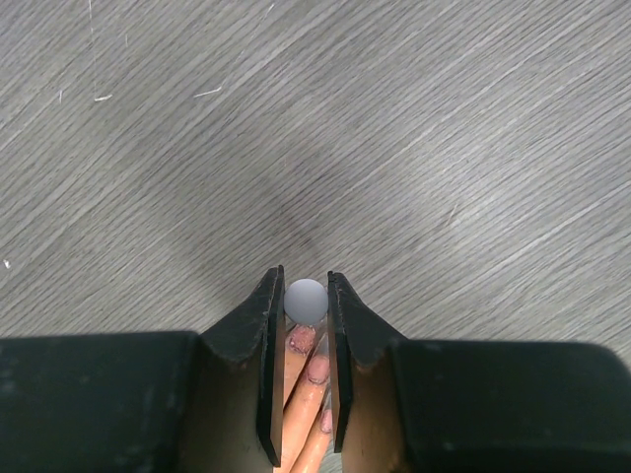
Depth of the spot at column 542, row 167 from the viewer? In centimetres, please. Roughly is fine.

16 centimetres.

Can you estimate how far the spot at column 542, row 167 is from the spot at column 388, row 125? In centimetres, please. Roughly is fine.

7 centimetres.

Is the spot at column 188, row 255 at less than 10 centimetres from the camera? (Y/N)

N.

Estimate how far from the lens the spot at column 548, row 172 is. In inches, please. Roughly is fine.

6 inches.

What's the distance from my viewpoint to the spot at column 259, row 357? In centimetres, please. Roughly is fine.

7 centimetres.

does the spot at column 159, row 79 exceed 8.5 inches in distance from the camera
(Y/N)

N.

